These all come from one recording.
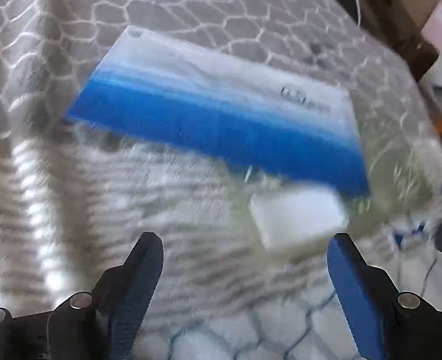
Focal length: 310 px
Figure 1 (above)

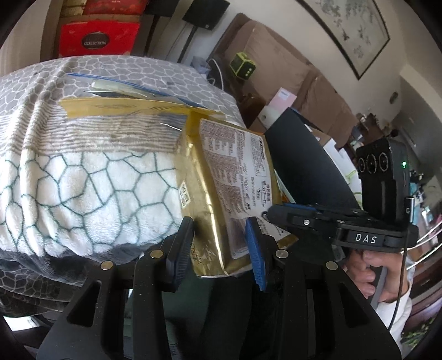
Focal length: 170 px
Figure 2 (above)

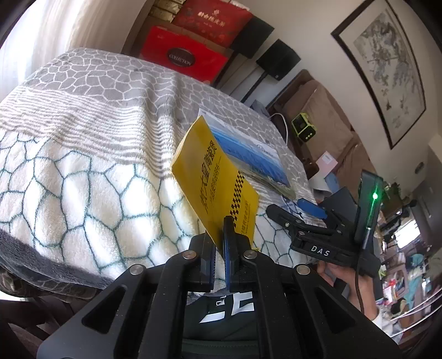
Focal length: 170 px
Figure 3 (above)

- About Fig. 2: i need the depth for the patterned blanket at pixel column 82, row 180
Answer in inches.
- The patterned blanket at pixel column 82, row 180 sits 4.3 inches from the camera.
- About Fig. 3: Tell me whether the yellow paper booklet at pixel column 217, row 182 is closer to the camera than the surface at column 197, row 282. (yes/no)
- No.
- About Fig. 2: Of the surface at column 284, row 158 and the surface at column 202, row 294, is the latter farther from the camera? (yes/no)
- No.
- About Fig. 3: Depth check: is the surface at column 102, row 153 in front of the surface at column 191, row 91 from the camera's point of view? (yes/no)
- Yes.
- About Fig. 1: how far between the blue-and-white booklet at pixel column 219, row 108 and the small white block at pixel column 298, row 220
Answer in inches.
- Measured point to point, the blue-and-white booklet at pixel column 219, row 108 and the small white block at pixel column 298, row 220 are 3.0 inches apart.
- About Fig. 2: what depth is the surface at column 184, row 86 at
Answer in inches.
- By my estimate, the surface at column 184, row 86 is 11.5 inches from the camera.
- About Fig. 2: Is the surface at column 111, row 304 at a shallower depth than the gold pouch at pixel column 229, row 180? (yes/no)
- Yes.
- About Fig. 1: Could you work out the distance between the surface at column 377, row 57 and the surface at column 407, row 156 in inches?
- A string stretched from the surface at column 377, row 57 to the surface at column 407, row 156 would measure 5.1 inches.
